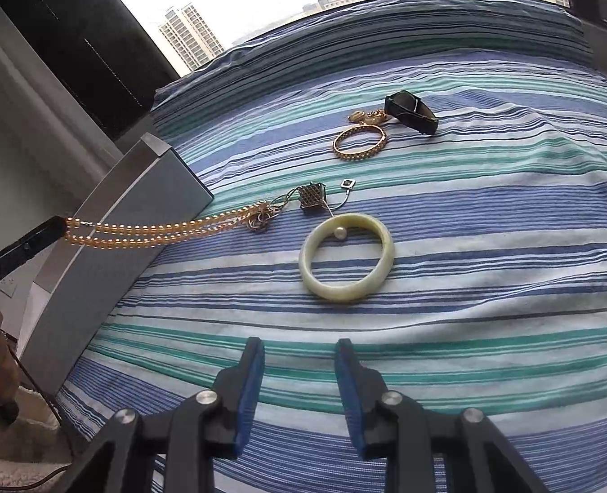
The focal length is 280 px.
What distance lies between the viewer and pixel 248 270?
26.1cm

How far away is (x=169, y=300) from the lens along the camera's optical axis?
0.287 m

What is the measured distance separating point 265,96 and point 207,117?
0.186 m

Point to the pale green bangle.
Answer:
[347,263]

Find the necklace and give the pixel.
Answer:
(158, 233)

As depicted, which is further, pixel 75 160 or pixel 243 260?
pixel 75 160

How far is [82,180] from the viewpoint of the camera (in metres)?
0.776

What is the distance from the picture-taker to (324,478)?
4.96 inches

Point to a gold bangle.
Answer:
(359, 141)

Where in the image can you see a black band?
(410, 112)

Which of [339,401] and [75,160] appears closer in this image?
[339,401]

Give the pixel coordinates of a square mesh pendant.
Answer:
(311, 196)

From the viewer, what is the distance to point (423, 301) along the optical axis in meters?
0.174

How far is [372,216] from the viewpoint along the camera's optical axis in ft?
0.782

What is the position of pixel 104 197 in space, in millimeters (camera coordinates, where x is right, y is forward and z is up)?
(-453, 505, 125)

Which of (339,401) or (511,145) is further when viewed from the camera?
(511,145)

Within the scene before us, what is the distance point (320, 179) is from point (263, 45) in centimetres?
46.0

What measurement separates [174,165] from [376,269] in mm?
277

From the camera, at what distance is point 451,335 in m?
0.151

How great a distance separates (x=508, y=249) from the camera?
6.48 inches

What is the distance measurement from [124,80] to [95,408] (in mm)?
1022

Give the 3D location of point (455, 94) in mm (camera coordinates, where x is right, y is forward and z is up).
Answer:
(215, 307, 222)
